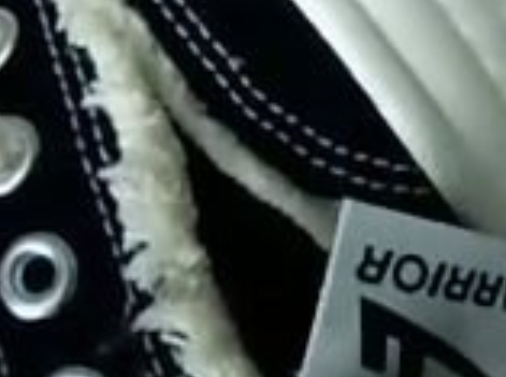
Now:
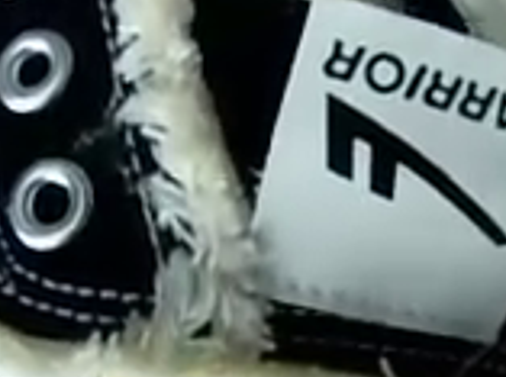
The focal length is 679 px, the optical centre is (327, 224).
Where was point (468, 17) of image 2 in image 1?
[462, 202]
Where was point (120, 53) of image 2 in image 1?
[129, 259]
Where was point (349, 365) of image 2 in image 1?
out of view
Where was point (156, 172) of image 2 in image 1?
out of view
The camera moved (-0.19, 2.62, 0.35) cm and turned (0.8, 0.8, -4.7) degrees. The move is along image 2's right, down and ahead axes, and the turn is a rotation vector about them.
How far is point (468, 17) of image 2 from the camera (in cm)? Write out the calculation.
Match in image 1: (462, 202)
Lens distortion: too large to triangulate
Depth by eye ~ 8.2 cm
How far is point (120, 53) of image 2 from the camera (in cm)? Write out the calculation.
Match in image 1: (129, 259)
Lens distortion: too large to triangulate
Depth by eye ~ 8.4 cm
